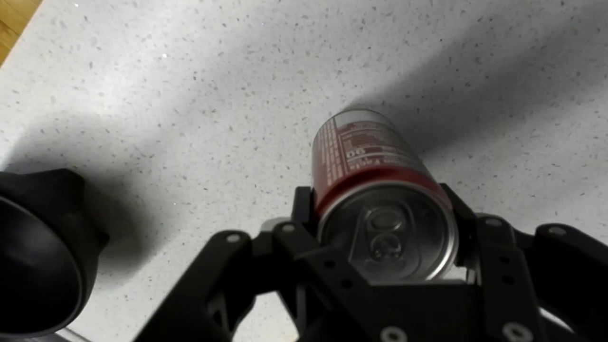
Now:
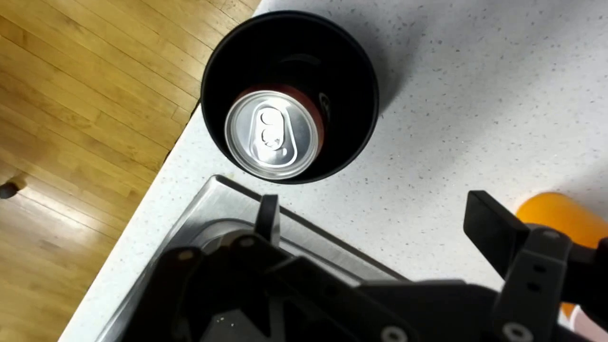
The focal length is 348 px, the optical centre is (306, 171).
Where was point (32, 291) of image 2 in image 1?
out of view
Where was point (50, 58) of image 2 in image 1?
out of view
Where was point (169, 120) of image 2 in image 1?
hidden
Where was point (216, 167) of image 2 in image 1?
out of view
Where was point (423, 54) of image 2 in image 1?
[147, 169]
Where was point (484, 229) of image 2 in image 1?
on the gripper
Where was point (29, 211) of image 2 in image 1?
out of view
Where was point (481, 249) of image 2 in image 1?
on the gripper
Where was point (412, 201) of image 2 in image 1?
hidden
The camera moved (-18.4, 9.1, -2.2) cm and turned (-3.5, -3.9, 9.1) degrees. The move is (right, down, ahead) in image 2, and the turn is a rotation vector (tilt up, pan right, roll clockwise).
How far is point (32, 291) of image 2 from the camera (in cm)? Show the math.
In image 1: out of view, so can't triangulate
Depth by eye ≈ 159.3 cm
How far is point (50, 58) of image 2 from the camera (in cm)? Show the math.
In image 1: out of view, so can't triangulate
Depth by eye ≈ 110.2 cm
